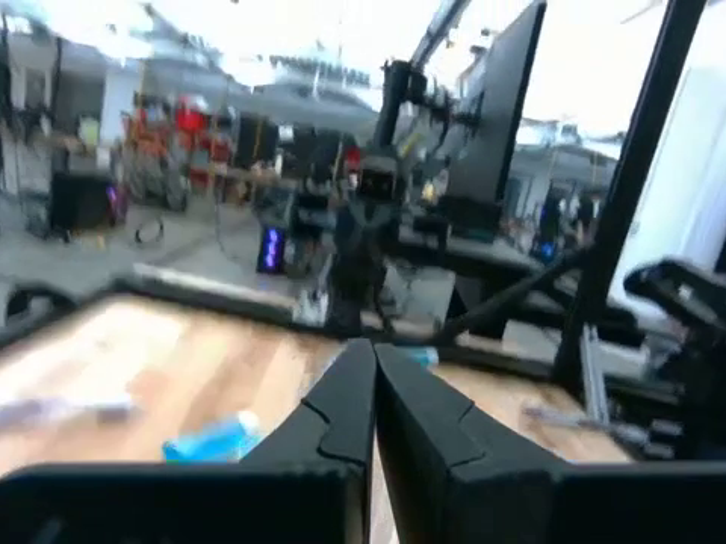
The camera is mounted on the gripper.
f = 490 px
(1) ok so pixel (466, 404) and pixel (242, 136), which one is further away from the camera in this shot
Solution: pixel (242, 136)
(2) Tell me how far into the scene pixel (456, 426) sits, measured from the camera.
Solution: 68 mm
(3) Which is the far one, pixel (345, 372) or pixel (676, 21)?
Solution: pixel (676, 21)
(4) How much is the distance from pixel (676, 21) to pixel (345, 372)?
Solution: 717 mm
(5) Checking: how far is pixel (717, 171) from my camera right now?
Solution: 2881 mm
